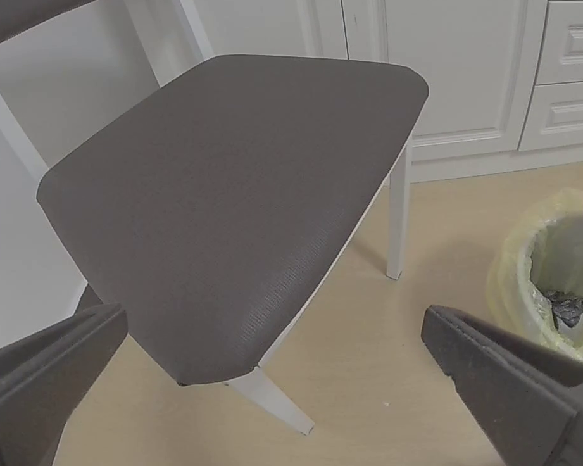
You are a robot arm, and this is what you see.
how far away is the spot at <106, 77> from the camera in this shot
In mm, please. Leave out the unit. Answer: 699
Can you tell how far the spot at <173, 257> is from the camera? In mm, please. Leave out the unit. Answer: 235
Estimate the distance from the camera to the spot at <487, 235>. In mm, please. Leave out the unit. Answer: 682
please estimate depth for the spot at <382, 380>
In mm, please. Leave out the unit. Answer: 561
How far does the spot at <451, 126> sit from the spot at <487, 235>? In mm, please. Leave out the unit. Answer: 255
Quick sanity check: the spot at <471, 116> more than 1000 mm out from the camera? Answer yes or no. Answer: no
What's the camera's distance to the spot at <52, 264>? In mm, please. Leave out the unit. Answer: 579
